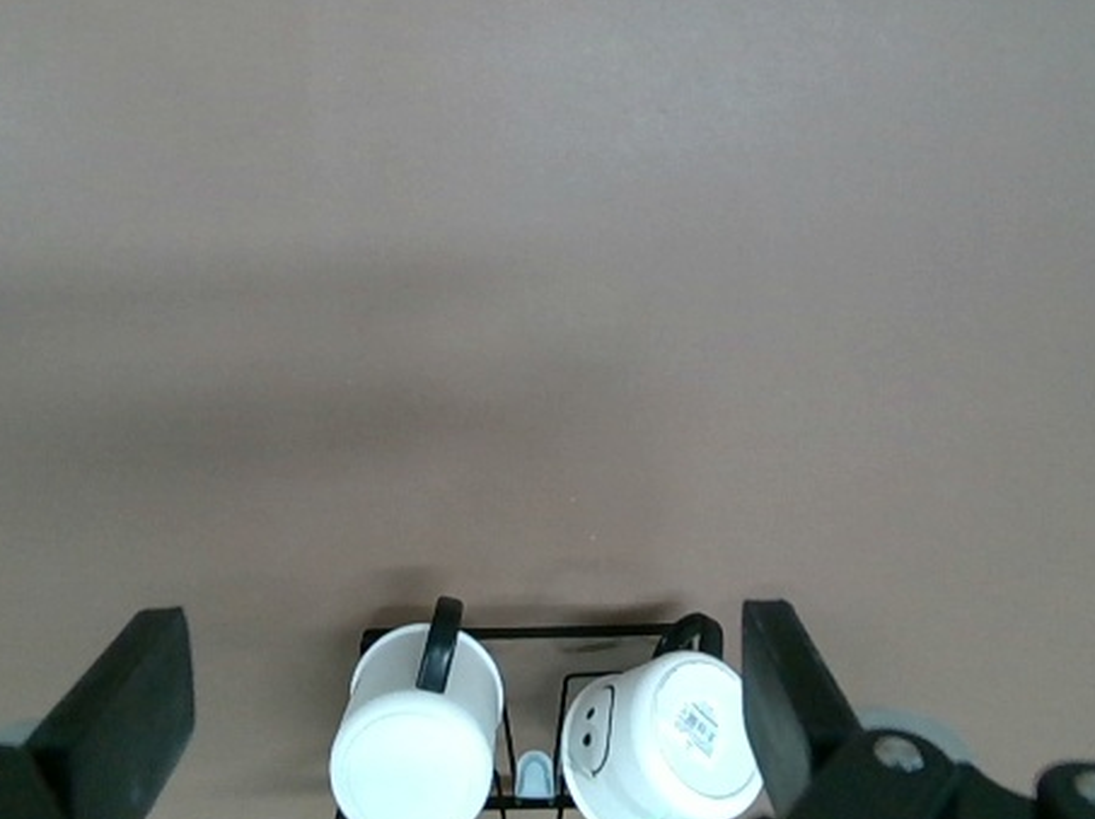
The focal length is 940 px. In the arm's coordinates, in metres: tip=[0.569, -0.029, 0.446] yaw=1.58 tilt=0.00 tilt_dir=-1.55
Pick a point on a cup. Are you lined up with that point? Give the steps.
Cup: at (414, 745)
Going straight down, the gripper lands at: (509, 292)
Gap right in the image ≈ -0.050 m
Gap up in the image ≈ -0.219 m
Image right, in the arm's axes = (cos(yaw), sin(yaw)) = (cos(1.58), sin(1.58)) = (-0.009, 1.000)
Image up, in the arm's axes = (-sin(yaw), cos(yaw)) = (-1.000, -0.009)
Move = gap right × image right + gap up × image up = -0.050 × (-0.009, 1.000) + (-0.219) × (-1.000, -0.009) = (0.219, -0.048) m
Goal = tip + move = (0.569, -0.029) + (0.219, -0.048) = (0.788, -0.077) m
Distance to move = √(0.219² + (-0.048)²) = 0.224 m
Lined up (within 0.02 m)? 0.224 ≥ 0.02, so no
